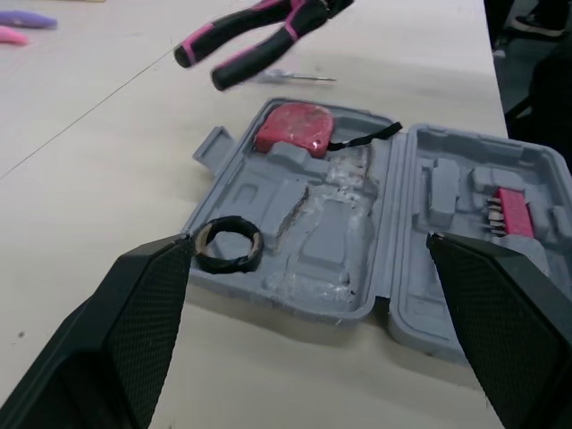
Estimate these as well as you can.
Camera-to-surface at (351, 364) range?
Approximately 18.4 cm
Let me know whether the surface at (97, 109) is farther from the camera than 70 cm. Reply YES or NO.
NO
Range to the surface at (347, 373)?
Approximately 18.1 cm
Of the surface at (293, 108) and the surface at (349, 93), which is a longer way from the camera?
The surface at (349, 93)
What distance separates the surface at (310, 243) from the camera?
Approximately 22.7 cm
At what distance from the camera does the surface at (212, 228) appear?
Approximately 22.6 cm
